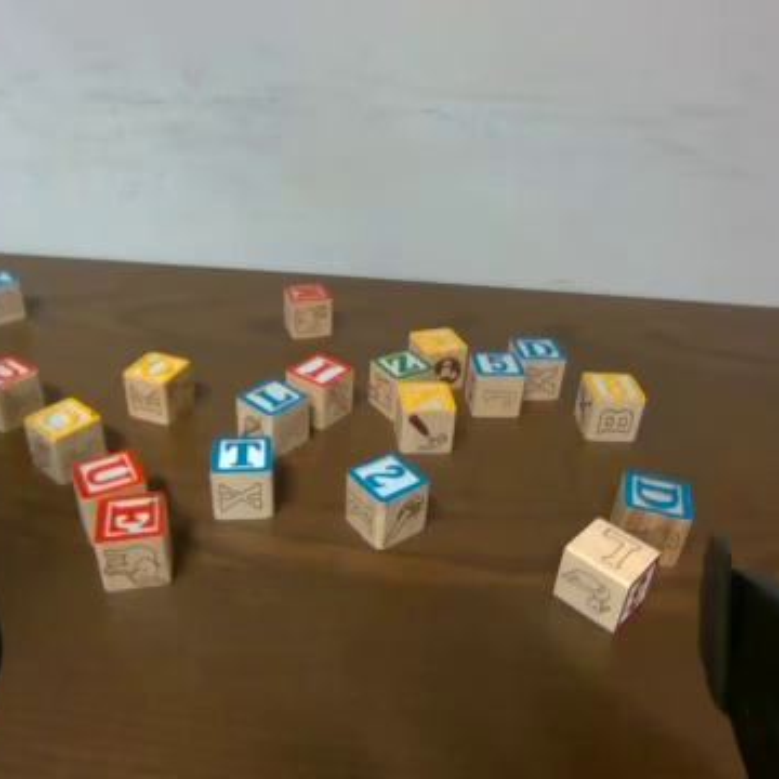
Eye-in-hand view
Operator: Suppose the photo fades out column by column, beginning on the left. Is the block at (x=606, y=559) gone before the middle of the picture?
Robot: no
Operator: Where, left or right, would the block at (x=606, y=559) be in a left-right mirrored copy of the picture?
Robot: left
